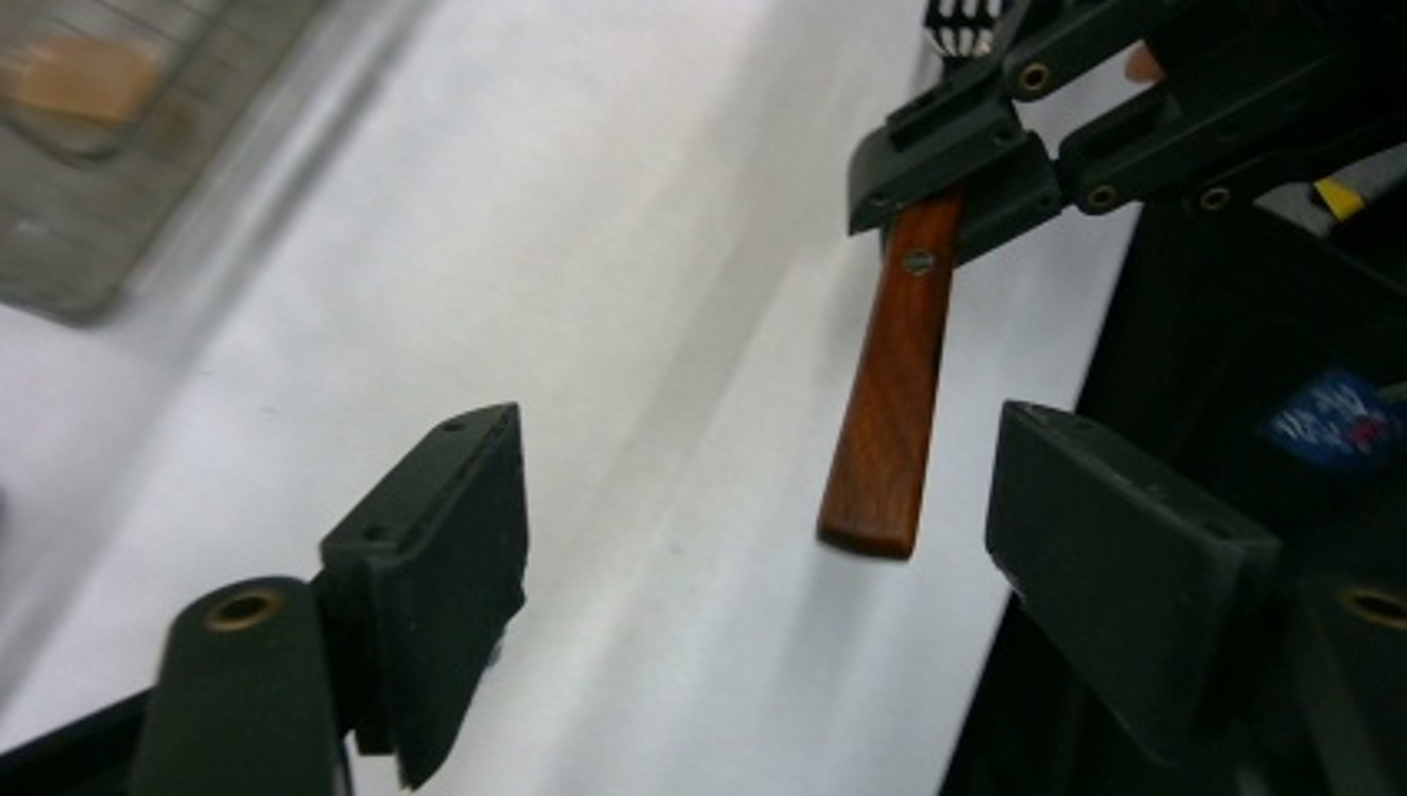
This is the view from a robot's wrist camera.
**Report the depth value at the brown riveted handle at 871,502.
Options: 12.5 cm | 8.5 cm | 5.8 cm | 18.4 cm**
12.5 cm

**The brown riveted handle at 871,502 width?
Options: 8.6 cm | 2.6 cm | 4.7 cm | 1.4 cm**
1.4 cm

